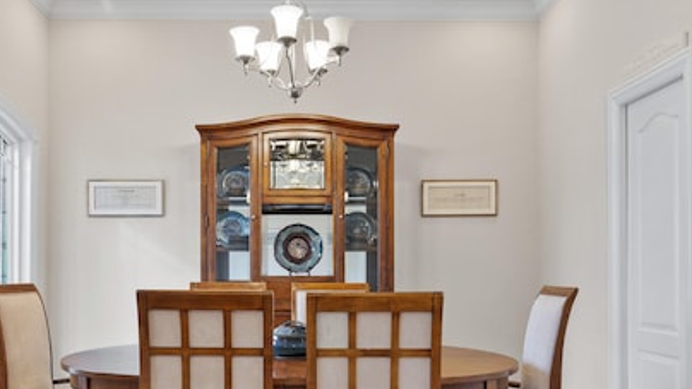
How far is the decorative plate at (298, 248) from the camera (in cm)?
398.2
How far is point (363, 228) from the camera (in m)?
3.999
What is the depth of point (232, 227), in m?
3.992
